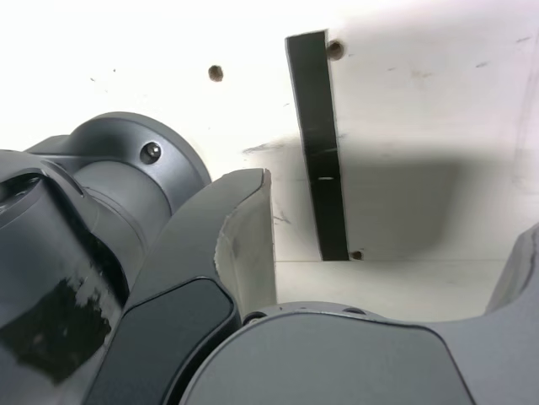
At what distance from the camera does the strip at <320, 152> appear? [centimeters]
19.2
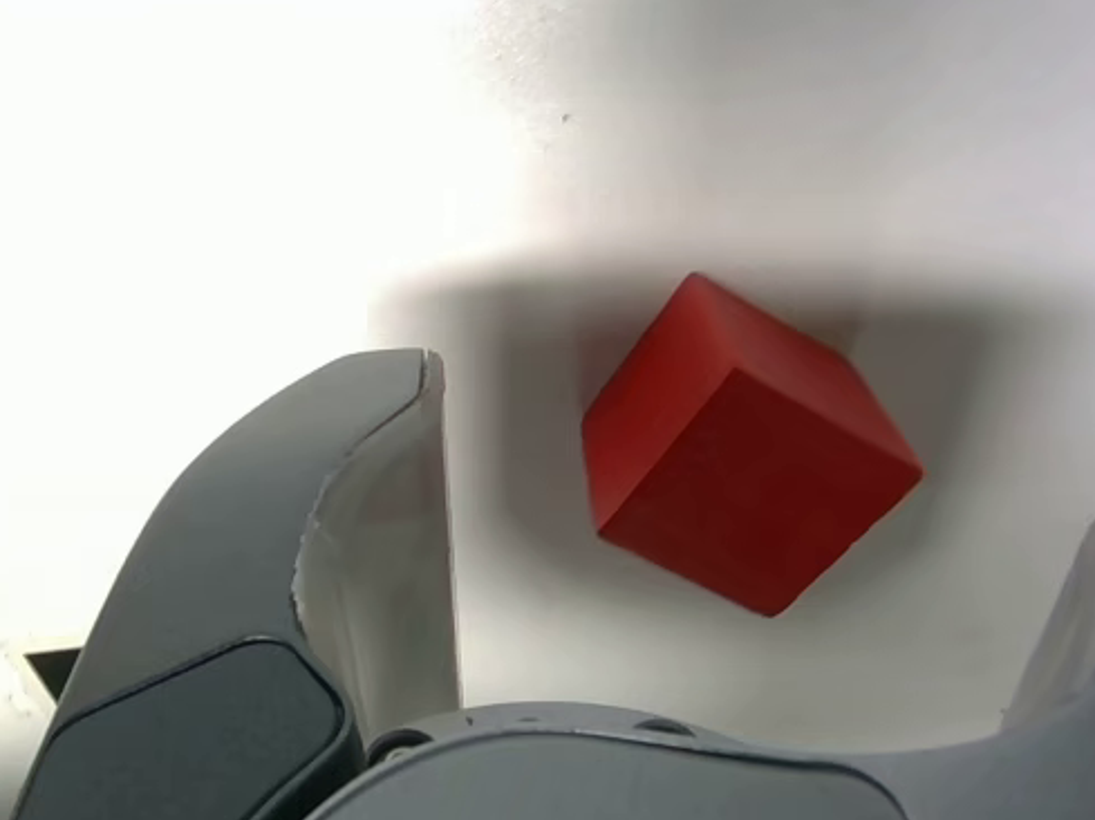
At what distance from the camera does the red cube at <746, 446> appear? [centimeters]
14.5
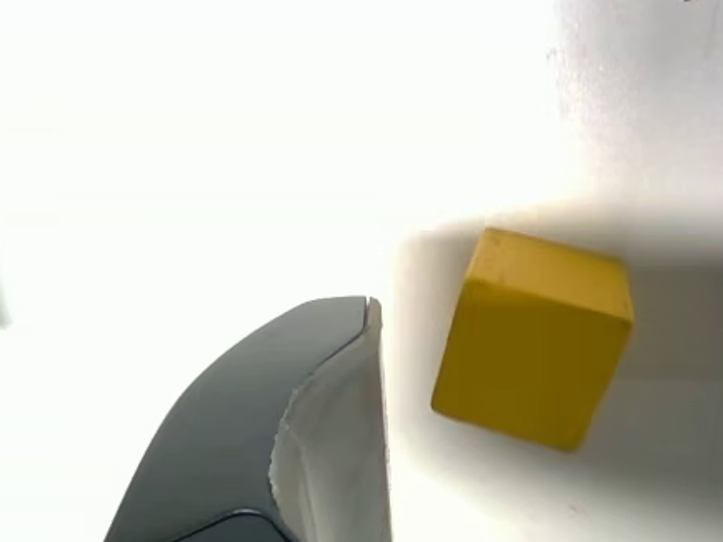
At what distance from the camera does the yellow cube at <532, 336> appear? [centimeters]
15.6
